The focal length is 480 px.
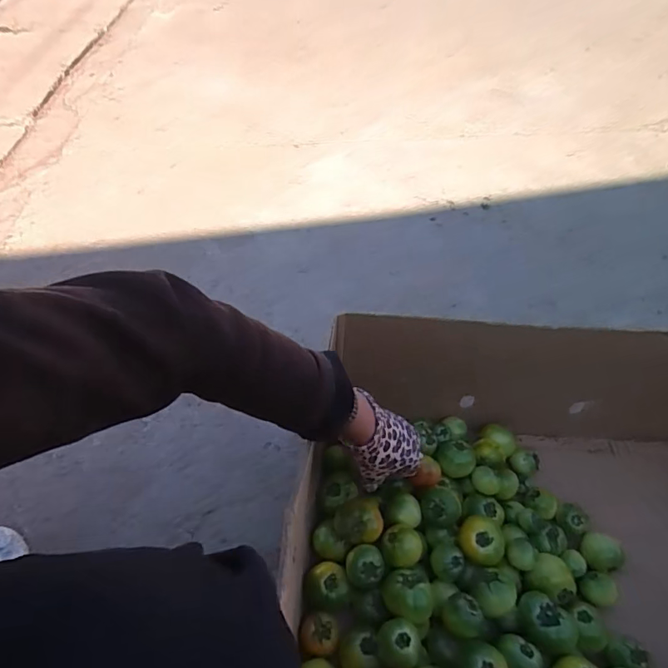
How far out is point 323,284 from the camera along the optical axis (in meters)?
0.93

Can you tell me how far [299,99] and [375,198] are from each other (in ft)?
2.31

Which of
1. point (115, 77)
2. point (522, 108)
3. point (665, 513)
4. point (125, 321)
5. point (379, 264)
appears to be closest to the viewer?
point (125, 321)

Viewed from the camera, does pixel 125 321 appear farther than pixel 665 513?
No

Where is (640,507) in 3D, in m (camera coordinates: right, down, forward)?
(0.389, 0.219, 0.625)

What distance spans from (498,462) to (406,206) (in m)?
0.69

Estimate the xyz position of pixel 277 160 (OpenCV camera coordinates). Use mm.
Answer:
(-153, -469, 1268)

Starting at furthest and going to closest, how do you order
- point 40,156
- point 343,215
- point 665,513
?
point 40,156 > point 343,215 > point 665,513

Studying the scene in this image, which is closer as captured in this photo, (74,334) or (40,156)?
(74,334)

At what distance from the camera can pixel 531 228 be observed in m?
1.01

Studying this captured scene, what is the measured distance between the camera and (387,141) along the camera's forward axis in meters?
1.35

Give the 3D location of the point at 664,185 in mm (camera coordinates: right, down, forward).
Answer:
(833, -377, 1212)

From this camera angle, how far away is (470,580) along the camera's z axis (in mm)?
526

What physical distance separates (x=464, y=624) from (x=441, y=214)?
833 mm

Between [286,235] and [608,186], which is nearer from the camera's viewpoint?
[286,235]

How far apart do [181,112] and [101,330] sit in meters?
1.57

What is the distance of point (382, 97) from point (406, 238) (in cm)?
79.1

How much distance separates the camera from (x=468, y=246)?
3.282ft

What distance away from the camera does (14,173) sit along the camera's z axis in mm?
1225

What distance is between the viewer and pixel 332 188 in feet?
3.75

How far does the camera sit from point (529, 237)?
99.7cm

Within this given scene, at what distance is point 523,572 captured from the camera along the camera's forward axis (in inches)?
20.70

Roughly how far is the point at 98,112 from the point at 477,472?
1.59 meters
